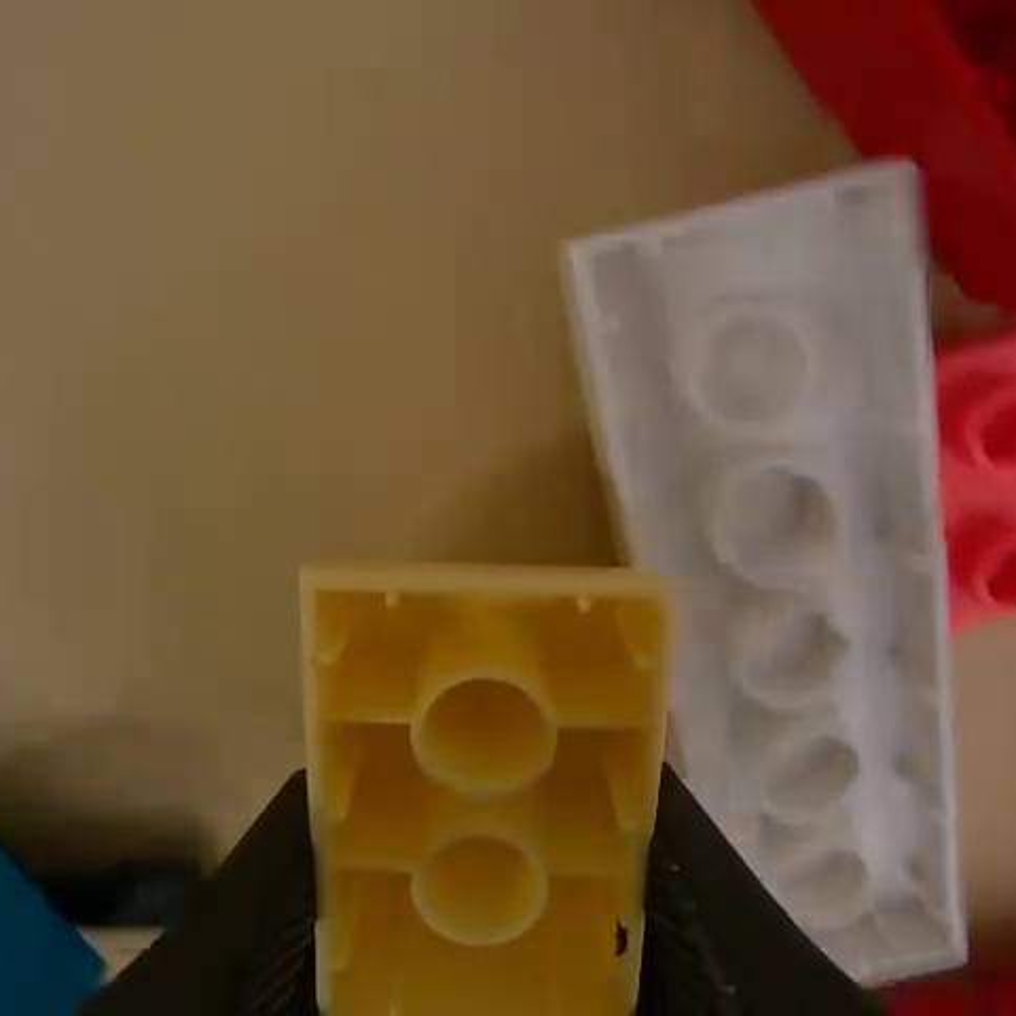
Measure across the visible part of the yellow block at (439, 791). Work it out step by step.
True size ≈ 3.0 cm
Edge pixels: (310, 791), (655, 791)
Size in the image = 655 − 310 = 345 px
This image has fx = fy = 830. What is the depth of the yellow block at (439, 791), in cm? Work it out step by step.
Distance from the camera = focal length × true size / size in the image = 830 × 3.0 / 345 = 7.2 cm
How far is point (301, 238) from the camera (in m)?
0.090
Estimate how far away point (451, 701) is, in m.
0.072
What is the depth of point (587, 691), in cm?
7.1
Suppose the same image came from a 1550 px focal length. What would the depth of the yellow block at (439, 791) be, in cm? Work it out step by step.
Distance from the camera = focal length × true size / size in the image = 1550 × 3.0 / 345 = 13.5 cm
